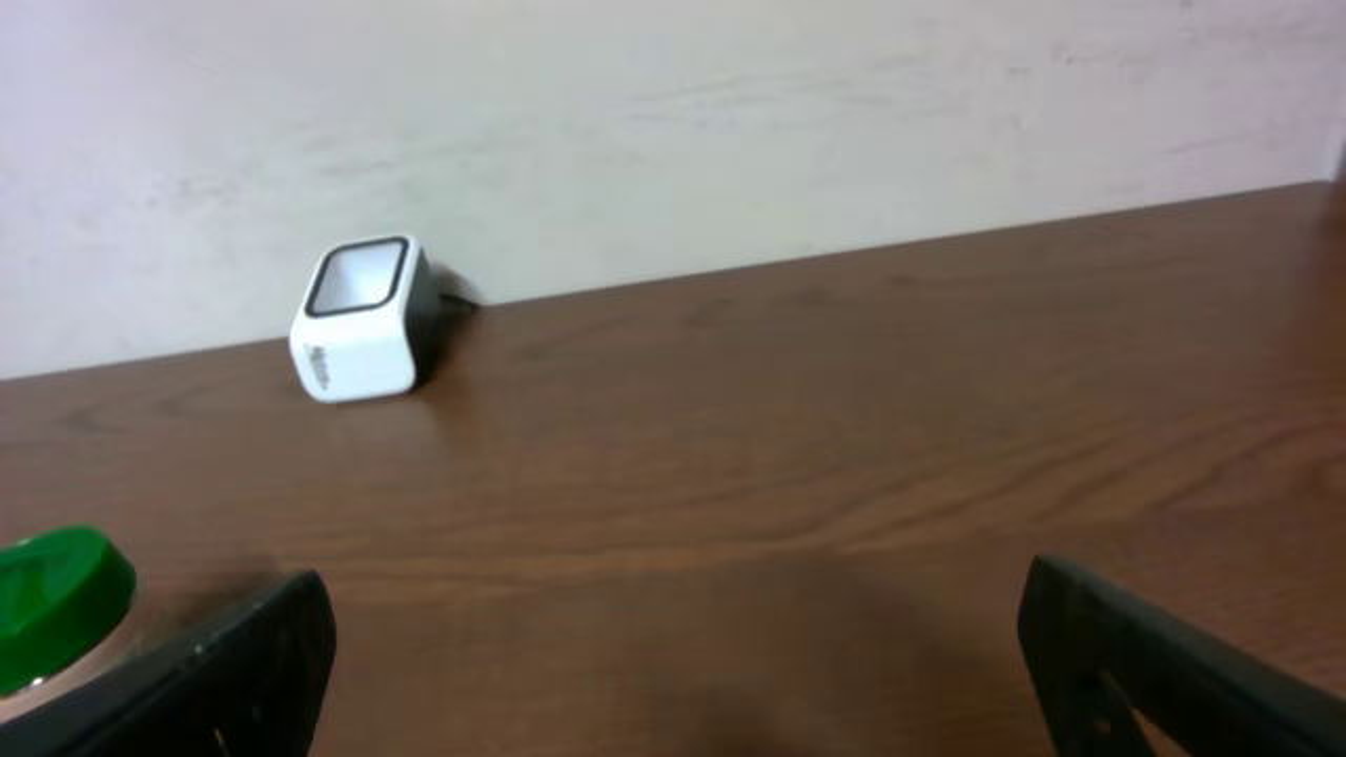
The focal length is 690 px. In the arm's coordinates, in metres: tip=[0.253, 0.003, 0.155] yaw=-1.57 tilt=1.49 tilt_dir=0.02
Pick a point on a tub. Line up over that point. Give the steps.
Tub: pixel (53, 589)
Spot straight below the gripper: below the image
Error right in the image ≈ -0.243 m
Error up in the image ≈ 0.110 m
Image right, in the arm's axes = (cos(yaw), sin(yaw)) = (cos(-1.57), sin(-1.57)) = (0.001, -1.000)
Image up, in the arm's axes = (-sin(yaw), cos(yaw)) = (1.000, 0.001)
Move = error right × image right + error up × image up = -0.243 × (0.001, -1.000) + 0.110 × (1.000, 0.001) = (0.110, 0.243) m
Goal = tip + move = (0.253, 0.003) + (0.110, 0.243) = (0.363, 0.246) m
Distance to move = √(0.110² + 0.243²) = 0.267 m
Already lined up (within 0.02 m)? 0.267 ≥ 0.02, so no
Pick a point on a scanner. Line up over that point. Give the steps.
Scanner: pixel (362, 316)
Spot straight below the gripper: below the image
Error right in the image ≈ -0.237 m
Error up in the image ≈ 0.372 m
Image right, in the arm's axes = (cos(yaw), sin(yaw)) = (cos(-1.57), sin(-1.57)) = (0.001, -1.000)
Image up, in the arm's axes = (-sin(yaw), cos(yaw)) = (1.000, 0.001)
Move = error right × image right + error up × image up = -0.237 × (0.001, -1.000) + 0.372 × (1.000, 0.001) = (0.372, 0.237) m
Goal = tip + move = (0.253, 0.003) + (0.372, 0.237) = (0.625, 0.240) m
Distance to move = √(0.372² + 0.237²) = 0.441 m
Already lined up (within 0.02 m)? 0.441 ≥ 0.02, so no
